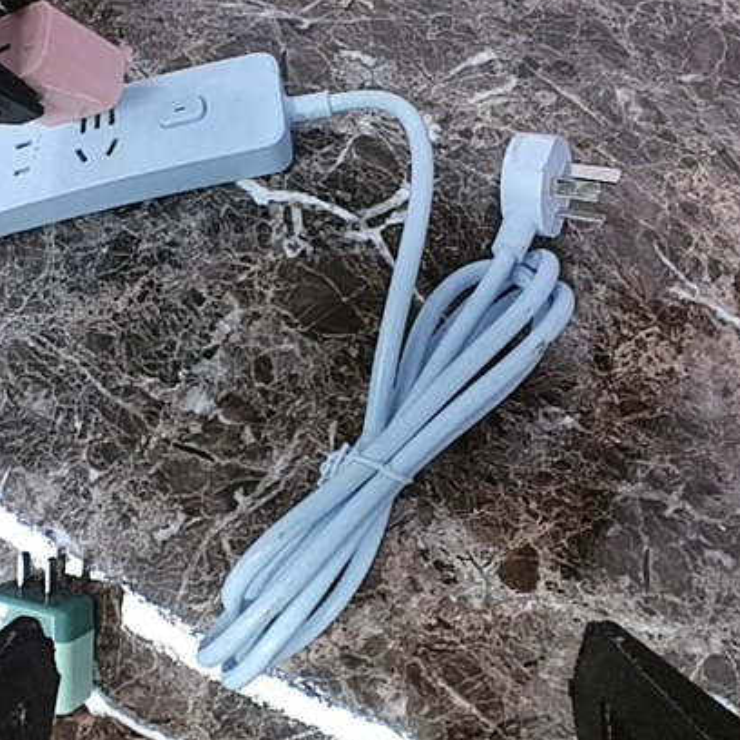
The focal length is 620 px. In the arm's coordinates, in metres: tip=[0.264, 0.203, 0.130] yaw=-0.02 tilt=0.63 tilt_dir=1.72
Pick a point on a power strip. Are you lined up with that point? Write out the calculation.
Power strip: pixel (205, 126)
Where the gripper would land if it went straight down: (353, 569)
Offset right in the image ~ -0.052 m
Offset up in the image ~ 0.154 m
Image right, in the arm's axes = (cos(yaw), sin(yaw)) = (cos(-0.02), sin(-0.02)) = (1.000, -0.020)
Image up, in the arm's axes = (-sin(yaw), cos(yaw)) = (0.020, 1.000)
Move = offset right * image right + offset up * image up = -0.052 * (1.000, -0.020) + 0.154 * (0.020, 1.000) = (-0.049, 0.155) m
New position = tip + move = (0.264, 0.203) + (-0.049, 0.155) = (0.215, 0.358) m
Distance to move = sqrt((-0.049)**2 + 0.155**2) = 0.163 m
Lined up (within 0.02 m)? 0.163 >= 0.02, so no
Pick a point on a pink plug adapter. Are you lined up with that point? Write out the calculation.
Pink plug adapter: pixel (75, 71)
Where the gripper would land if it went straight down: (353, 569)
Offset right in the image ~ -0.086 m
Offset up in the image ~ 0.156 m
Image right, in the arm's axes = (cos(yaw), sin(yaw)) = (cos(-0.02), sin(-0.02)) = (1.000, -0.020)
Image up, in the arm's axes = (-sin(yaw), cos(yaw)) = (0.020, 1.000)
Move = offset right * image right + offset up * image up = -0.086 * (1.000, -0.020) + 0.156 * (0.020, 1.000) = (-0.083, 0.158) m
New position = tip + move = (0.264, 0.203) + (-0.083, 0.158) = (0.181, 0.361) m
Distance to move = sqrt((-0.083)**2 + 0.158**2) = 0.178 m
Lined up (within 0.02 m)? 0.178 >= 0.02, so no
